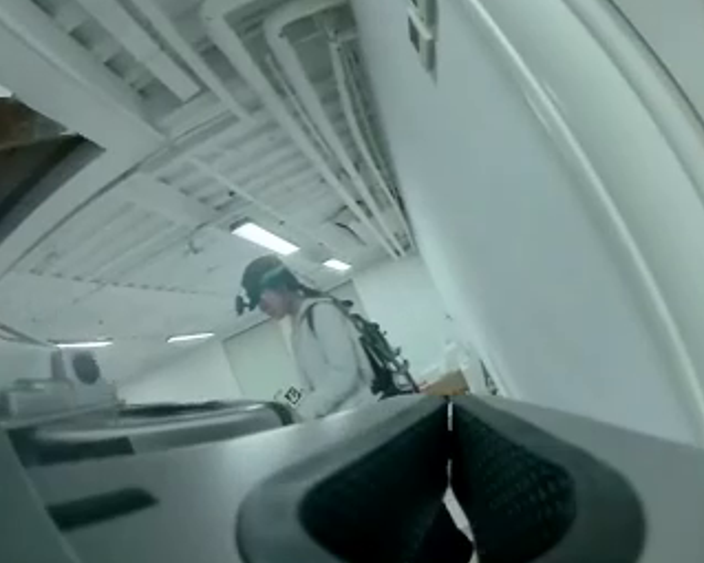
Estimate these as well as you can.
camera proximity the lit strip light at (268, 241) vs point (471, 43) - Point (471, 43)
point (477, 197) camera distance - 0.64 m
the lit strip light at (268, 241) distance from point (208, 171) - 1.12 m
true distance point (272, 171) to point (477, 197) - 2.10 m
point (537, 188) distance from viewpoint - 0.34 m
far object point (204, 241) vs point (272, 171) - Point (204, 241)
depth to point (208, 171) - 2.15 m
camera depth of point (645, 257) - 0.18 m
